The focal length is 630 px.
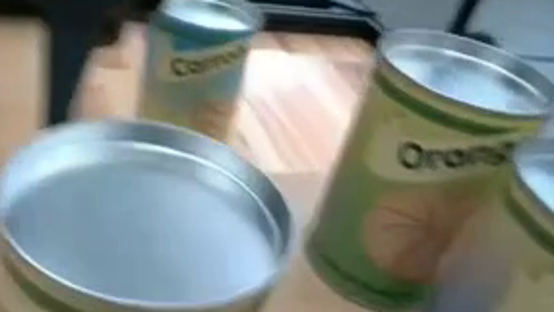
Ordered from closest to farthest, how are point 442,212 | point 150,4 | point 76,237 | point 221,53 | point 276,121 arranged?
point 76,237 < point 150,4 < point 442,212 < point 221,53 < point 276,121

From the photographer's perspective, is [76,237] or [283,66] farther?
[283,66]

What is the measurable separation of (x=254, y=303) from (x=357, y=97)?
0.449 metres

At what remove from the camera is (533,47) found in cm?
331.7

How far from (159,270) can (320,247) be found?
160 mm

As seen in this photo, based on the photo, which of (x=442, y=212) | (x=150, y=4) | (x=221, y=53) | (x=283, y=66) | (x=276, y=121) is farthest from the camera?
(x=283, y=66)

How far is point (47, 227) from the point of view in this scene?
0.439 ft

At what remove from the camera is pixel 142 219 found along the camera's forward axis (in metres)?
0.146

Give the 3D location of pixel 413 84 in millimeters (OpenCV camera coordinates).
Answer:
(46, -24, 235)

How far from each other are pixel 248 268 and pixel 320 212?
0.491ft

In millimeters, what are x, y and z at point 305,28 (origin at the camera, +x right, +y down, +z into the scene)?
(25, -128, 672)

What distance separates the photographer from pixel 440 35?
0.280 meters

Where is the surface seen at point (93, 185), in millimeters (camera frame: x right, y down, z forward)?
(-45, 7, 151)

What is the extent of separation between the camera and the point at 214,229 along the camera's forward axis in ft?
0.487

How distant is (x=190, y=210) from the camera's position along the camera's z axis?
0.152 meters

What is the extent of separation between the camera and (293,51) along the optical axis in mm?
633

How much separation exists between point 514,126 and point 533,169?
0.120 feet

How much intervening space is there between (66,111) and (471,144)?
142 mm

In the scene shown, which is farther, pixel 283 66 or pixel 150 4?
pixel 283 66

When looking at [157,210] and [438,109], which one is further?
[438,109]

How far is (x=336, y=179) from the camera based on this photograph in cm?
27.5

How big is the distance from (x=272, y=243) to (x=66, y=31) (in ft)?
0.341

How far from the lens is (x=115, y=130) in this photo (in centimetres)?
16.5
